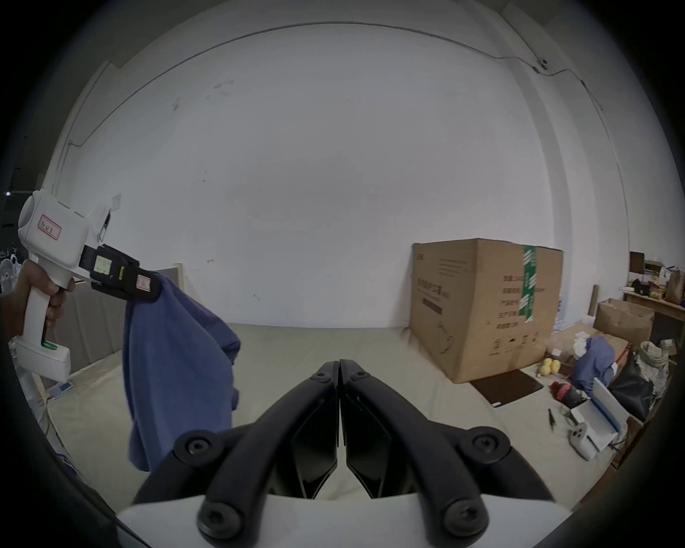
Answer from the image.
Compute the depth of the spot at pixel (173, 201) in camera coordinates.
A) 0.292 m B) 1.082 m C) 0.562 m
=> B
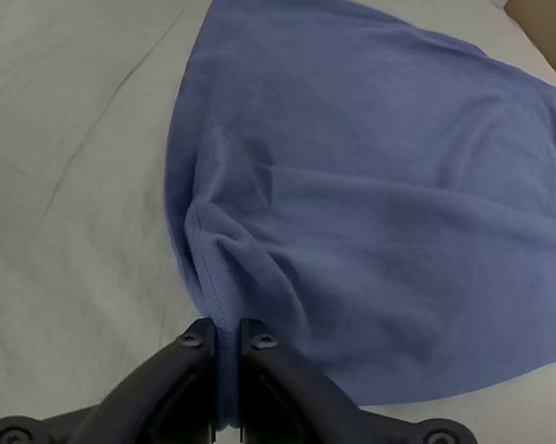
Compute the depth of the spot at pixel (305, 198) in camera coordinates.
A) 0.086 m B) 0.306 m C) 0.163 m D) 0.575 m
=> C
